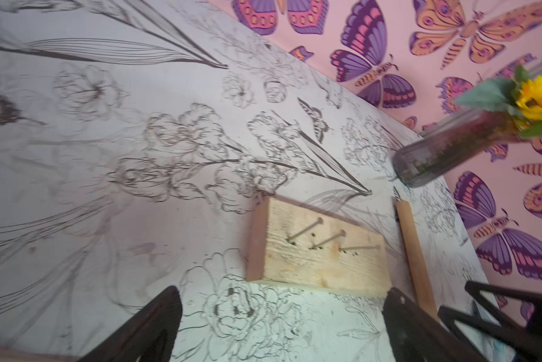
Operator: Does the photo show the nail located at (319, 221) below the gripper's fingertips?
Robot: No.
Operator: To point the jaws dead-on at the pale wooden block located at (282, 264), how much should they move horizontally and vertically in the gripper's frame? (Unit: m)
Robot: Left 0.002m / down 0.075m.
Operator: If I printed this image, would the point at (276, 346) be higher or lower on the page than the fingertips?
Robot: Lower.
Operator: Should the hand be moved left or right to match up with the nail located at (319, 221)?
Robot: Right.
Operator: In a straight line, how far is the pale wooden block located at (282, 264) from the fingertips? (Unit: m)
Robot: 0.115m.
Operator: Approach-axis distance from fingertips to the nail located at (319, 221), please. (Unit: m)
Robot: 0.146m.
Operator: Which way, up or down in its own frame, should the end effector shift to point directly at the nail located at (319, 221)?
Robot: Down.
